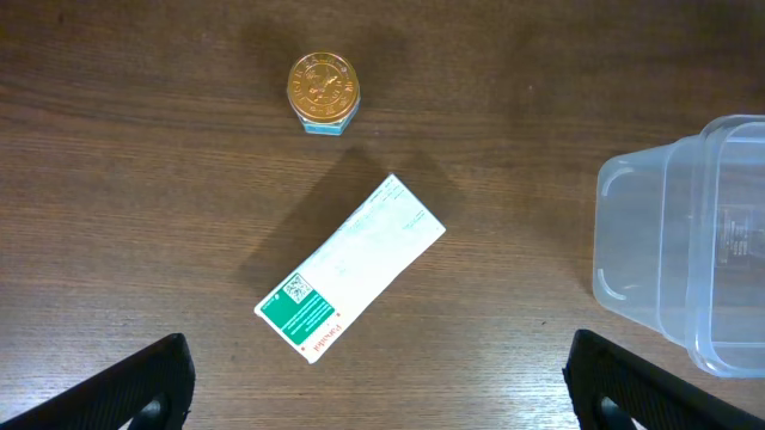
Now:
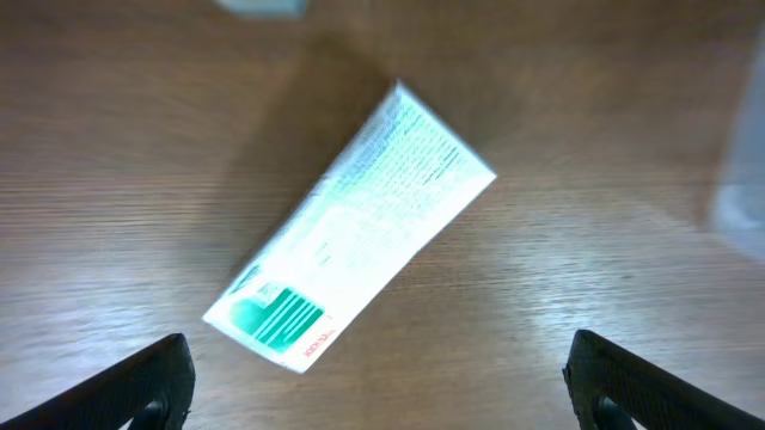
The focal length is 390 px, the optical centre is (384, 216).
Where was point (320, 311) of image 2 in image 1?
[333, 309]
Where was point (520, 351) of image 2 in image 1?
[471, 380]
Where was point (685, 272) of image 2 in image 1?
[585, 323]
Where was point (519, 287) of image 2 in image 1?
[468, 323]
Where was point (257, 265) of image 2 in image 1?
[297, 273]
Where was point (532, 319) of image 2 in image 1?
[479, 351]
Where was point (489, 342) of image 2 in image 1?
[447, 368]
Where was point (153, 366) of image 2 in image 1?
on the gripper
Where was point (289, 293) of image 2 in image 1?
[315, 294]
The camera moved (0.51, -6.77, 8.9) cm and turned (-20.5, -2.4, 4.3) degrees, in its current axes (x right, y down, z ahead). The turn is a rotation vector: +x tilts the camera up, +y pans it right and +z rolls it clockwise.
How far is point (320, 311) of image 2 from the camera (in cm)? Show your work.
Same point in image 1: (333, 309)
Lens distortion: small
Without the rotation = (333, 309) rotated by (20.5, 2.4, -4.3) degrees = (352, 170)
Disparity in y = 170 - 311 = -141 px
Pixels from centre = 170 - 216 = -46 px
Depth = (focal length × move down - pixels from centre × move ahead) / disparity = (390 × (-6.77) - (-46) × 8.9) / (-141) = (-2640.3 - (-409.4)) / (-141) = -2230.9 / (-141) = 15.8 cm
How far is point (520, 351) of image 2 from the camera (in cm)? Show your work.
Same point in image 1: (471, 380)
Lens distortion: small
Without the rotation = (471, 380) rotated by (20.5, 2.4, -4.3) degrees = (487, 226)
Disparity in y = 226 - 351 = -125 px
Pixels from centre = 226 - 216 = 10 px
Depth = (focal length × move down - pixels from centre × move ahead) / disparity = (390 × (-6.77) - 10 × 8.9) / (-125) = (-2640.3 - 89) / (-125) = -2729.3 / (-125) = 21.8 cm
